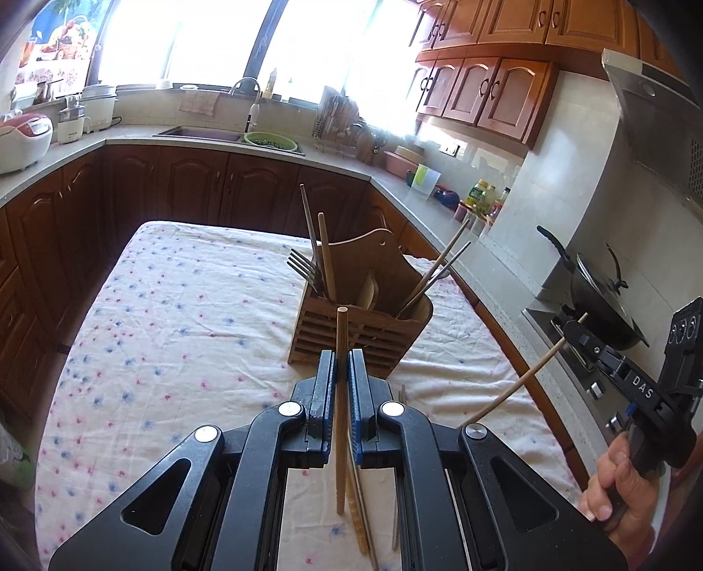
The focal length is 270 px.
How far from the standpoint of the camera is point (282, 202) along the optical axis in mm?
1300

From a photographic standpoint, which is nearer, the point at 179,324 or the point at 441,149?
the point at 179,324

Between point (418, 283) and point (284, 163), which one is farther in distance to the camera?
point (284, 163)

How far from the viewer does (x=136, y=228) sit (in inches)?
45.17

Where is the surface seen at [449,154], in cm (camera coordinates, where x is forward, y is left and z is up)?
(152.1, -72.8, 87.7)

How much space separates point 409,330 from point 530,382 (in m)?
0.387

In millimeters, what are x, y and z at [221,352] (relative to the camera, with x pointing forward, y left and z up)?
(317, 149, -82)

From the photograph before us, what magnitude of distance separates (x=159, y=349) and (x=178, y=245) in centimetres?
25.1

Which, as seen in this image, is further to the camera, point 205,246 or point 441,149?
point 441,149

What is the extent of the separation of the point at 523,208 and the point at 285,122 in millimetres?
1439

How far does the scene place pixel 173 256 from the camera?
1.406 ft

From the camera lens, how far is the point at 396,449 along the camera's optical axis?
0.062 m

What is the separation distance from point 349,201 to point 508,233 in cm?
81.2

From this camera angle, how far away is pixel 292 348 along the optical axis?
328mm

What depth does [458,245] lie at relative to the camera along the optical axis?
33.32 inches

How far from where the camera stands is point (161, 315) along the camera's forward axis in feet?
1.058

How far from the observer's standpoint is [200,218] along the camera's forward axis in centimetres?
123.8
